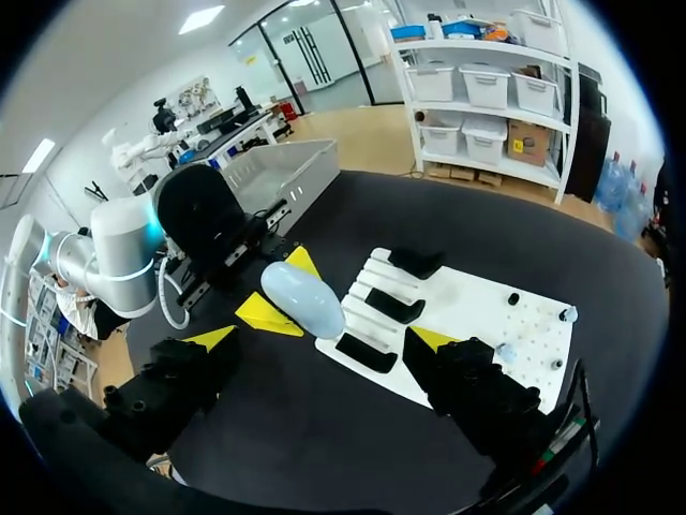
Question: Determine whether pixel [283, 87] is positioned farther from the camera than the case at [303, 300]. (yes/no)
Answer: Yes

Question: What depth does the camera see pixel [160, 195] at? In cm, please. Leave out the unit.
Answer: 13.6

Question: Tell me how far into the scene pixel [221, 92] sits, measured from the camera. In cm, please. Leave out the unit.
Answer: 333.0

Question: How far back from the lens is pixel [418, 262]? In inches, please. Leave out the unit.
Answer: 9.7

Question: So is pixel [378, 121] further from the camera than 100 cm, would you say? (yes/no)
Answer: Yes

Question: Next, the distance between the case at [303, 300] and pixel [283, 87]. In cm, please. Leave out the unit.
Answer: 476.5

